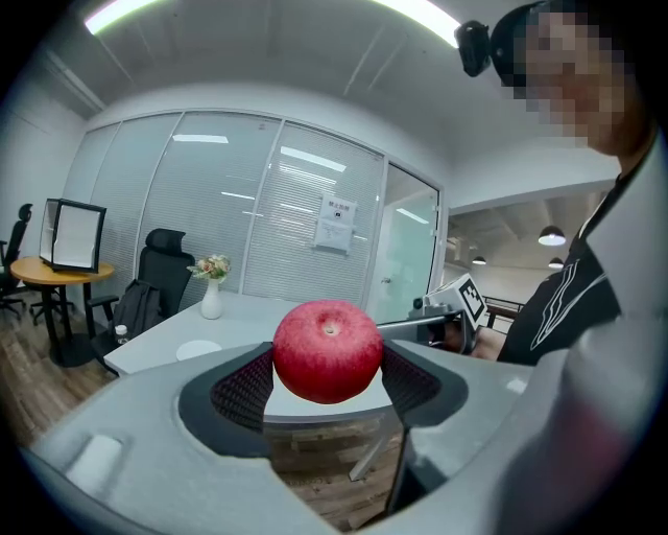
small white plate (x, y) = x=198, y=350
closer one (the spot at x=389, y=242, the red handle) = Not in this picture.
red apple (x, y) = x=326, y=350
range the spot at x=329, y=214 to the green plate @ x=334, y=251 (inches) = Not in this picture.
